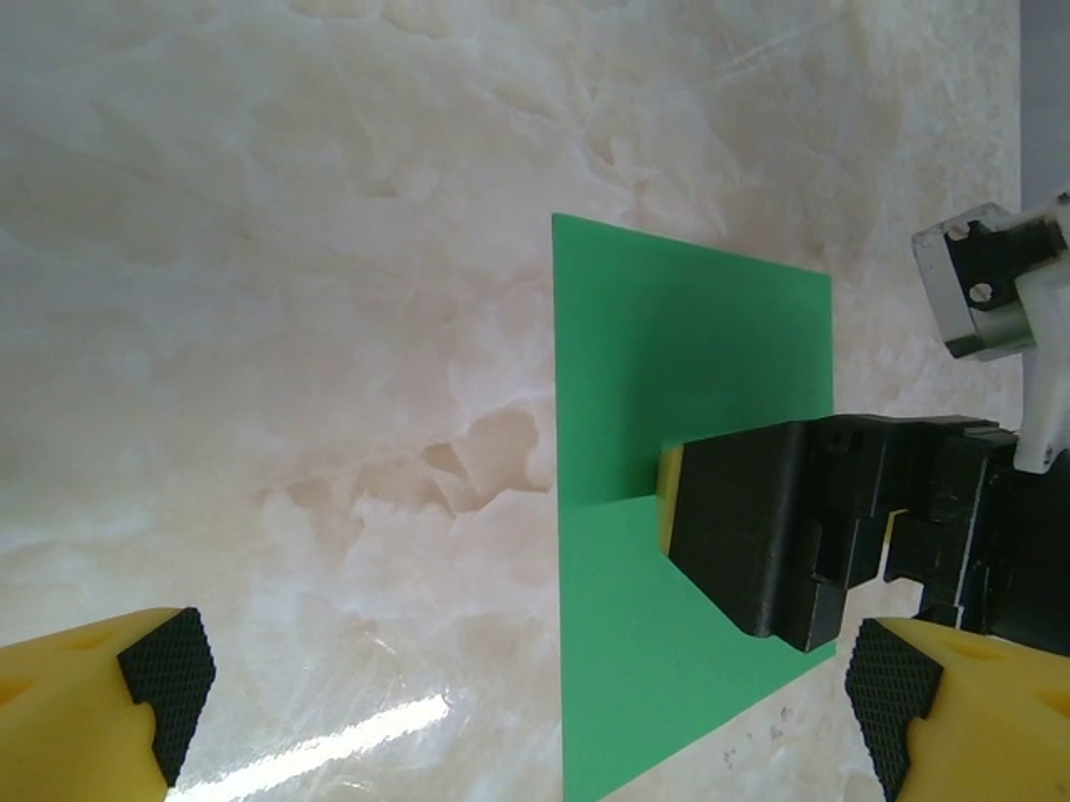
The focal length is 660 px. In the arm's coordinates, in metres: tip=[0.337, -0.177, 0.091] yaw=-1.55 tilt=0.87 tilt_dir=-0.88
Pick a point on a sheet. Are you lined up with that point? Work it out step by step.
Sheet: at (669, 368)
Going straight down, the gripper lands at: (301, 565)
Error right in the picture ≈ 0.136 m
Error up in the picture ≈ 0.054 m
Picture right, in the arm's axes = (cos(yaw), sin(yaw)) = (cos(-1.55), sin(-1.55)) = (0.021, -1.000)
Picture up, in the arm's axes = (-sin(yaw), cos(yaw)) = (1.000, 0.021)
Move = error right × picture right + error up × picture up = 0.136 × (0.021, -1.000) + 0.054 × (1.000, 0.021) = (0.057, -0.135) m
Goal = tip + move = (0.337, -0.177) + (0.057, -0.135) = (0.394, -0.312) m
Distance to move = √(0.057² + (-0.135)²) = 0.147 m
Lined up (within 0.02 m)? 0.147 ≥ 0.02, so no
